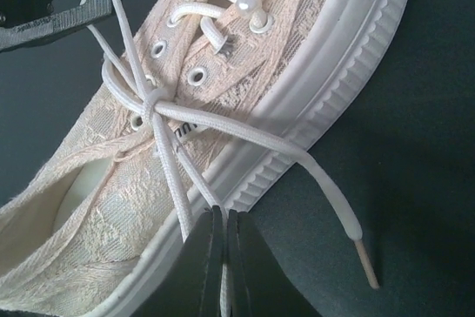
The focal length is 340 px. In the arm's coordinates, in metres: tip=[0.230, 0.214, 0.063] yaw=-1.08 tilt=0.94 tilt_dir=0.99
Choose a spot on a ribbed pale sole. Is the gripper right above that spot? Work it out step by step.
Ribbed pale sole: pixel (241, 190)
Spot straight below the gripper: (306, 228)
Error right in the image ≈ -0.017 m
Error up in the image ≈ 0.016 m
Image right, in the arm's axes = (cos(yaw), sin(yaw)) = (cos(-1.08), sin(-1.08)) = (0.471, -0.882)
Image up, in the arm's axes = (-sin(yaw), cos(yaw)) = (0.882, 0.471)
Move = error right × image right + error up × image up = -0.017 × (0.471, -0.882) + 0.016 × (0.882, 0.471) = (0.006, 0.023) m
New position = tip + move = (0.230, 0.214) + (0.006, 0.023) = (0.236, 0.237) m
Distance to move = √(0.006² + 0.023²) = 0.024 m
Lined up (within 0.02 m)? 0.024 ≥ 0.02, so no
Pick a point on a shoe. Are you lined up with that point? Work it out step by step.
Shoe: pixel (270, 27)
Spot straight below the gripper: (306, 228)
Error right in the image ≈ 0.009 m (as if seen from straight overhead; perspective puts the point's pixel left of the landing spot)
Error up in the image ≈ 0.072 m
Image right, in the arm's axes = (cos(yaw), sin(yaw)) = (cos(-1.08), sin(-1.08)) = (0.471, -0.882)
Image up, in the arm's axes = (-sin(yaw), cos(yaw)) = (0.882, 0.471)
Move = error right × image right + error up × image up = 0.009 × (0.471, -0.882) + 0.072 × (0.882, 0.471) = (0.068, 0.026) m
New position = tip + move = (0.230, 0.214) + (0.068, 0.026) = (0.298, 0.240) m
Distance to move = √(0.068² + 0.026²) = 0.073 m
Lined up (within 0.02 m)? 0.073 ≥ 0.02, so no
